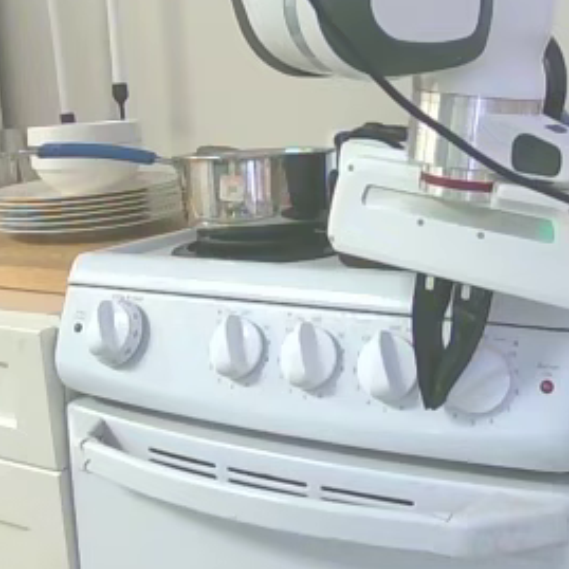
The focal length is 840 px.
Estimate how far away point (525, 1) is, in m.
0.507
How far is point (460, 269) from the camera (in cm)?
55.4
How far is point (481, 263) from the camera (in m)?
0.545
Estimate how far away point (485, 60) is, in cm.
50.9
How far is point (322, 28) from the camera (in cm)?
46.7
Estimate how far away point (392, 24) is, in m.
0.461
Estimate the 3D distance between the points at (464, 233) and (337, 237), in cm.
10.2
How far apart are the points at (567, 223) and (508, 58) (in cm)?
10.7
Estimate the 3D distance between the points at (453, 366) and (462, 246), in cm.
8.6
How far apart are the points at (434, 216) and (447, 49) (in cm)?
13.0
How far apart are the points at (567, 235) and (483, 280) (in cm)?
6.6
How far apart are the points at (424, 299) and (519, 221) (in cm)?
9.3
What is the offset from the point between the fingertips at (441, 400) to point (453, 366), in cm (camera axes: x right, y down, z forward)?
0.6, -2.8, -2.1
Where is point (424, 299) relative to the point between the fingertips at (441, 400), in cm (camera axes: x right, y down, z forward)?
-1.3, -7.3, -1.2
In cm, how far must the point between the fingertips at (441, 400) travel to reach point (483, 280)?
10.4
